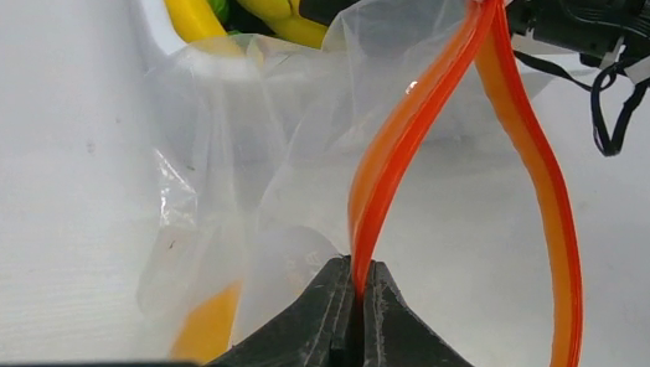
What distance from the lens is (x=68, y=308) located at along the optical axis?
1.247 ft

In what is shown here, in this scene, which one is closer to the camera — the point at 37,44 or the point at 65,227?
the point at 65,227

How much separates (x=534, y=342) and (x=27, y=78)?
0.495 meters

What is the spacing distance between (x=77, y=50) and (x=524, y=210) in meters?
0.462

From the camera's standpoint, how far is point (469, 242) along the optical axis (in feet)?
1.688

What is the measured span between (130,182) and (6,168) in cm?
8.6

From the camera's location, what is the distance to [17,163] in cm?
43.1

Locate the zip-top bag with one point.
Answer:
(243, 141)

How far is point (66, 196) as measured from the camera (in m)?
0.426

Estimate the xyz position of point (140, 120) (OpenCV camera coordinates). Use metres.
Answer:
(-0.158, -0.054, 0.486)

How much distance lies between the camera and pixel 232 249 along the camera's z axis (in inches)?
16.58

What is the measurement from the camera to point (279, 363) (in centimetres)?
7.8

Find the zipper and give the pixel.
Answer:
[411, 129]

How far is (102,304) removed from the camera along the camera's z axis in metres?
0.387

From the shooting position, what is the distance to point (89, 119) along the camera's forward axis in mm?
472

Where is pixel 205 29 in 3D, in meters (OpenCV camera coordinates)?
(-0.083, -0.109, 0.396)

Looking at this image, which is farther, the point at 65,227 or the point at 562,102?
the point at 562,102

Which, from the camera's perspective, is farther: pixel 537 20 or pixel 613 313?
pixel 613 313

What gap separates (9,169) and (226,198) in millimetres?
159
